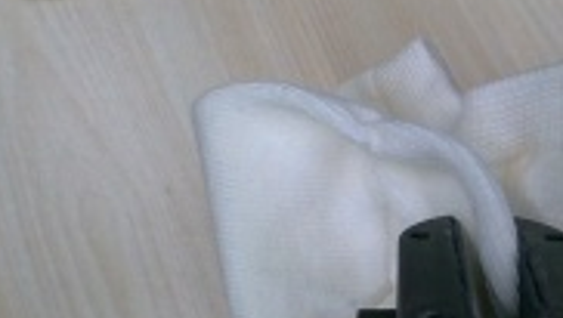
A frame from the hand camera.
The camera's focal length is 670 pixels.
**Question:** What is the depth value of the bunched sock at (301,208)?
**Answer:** 112 mm

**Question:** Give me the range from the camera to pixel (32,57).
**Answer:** 232 mm

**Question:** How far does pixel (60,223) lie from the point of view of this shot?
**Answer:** 219 mm

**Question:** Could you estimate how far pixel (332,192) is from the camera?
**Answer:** 110 mm

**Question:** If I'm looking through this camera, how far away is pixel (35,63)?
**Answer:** 231 mm

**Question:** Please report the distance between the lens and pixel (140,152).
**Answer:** 218 mm

